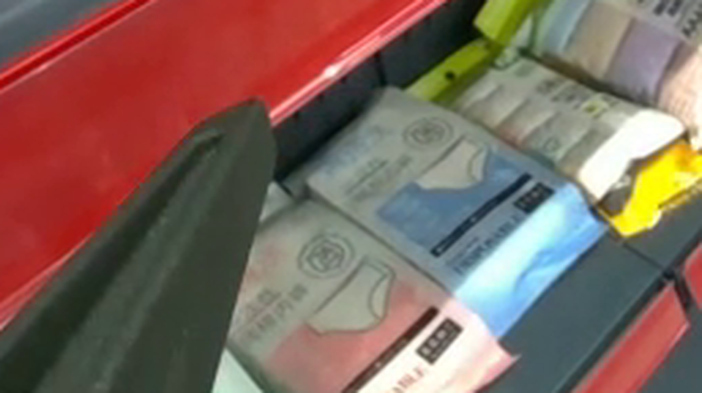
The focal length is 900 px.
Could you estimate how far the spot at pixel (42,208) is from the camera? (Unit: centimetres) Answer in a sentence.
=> The z-distance from the camera to the spot at pixel (42,208) is 18.5 centimetres.
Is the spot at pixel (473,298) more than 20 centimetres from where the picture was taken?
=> yes
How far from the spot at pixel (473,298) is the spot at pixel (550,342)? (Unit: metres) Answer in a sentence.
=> The real-world distance between the spot at pixel (550,342) and the spot at pixel (473,298) is approximately 0.062 metres.
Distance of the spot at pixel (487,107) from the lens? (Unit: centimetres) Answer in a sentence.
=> The spot at pixel (487,107) sits 68.4 centimetres from the camera.
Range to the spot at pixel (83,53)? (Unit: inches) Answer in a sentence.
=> The spot at pixel (83,53) sits 7.2 inches from the camera.
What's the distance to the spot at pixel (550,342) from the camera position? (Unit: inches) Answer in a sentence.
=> Seen from the camera, the spot at pixel (550,342) lies at a depth of 22.7 inches.
